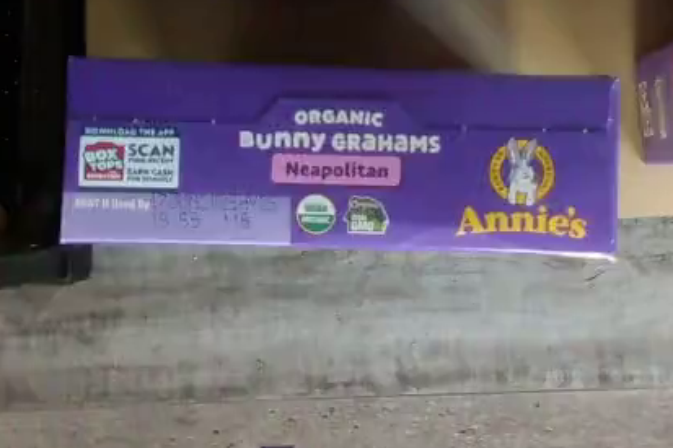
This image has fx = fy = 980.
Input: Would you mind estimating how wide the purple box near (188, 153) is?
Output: 4.4 cm
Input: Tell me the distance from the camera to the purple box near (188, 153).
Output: 24.2 cm
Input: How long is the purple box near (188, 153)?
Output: 13.5 cm
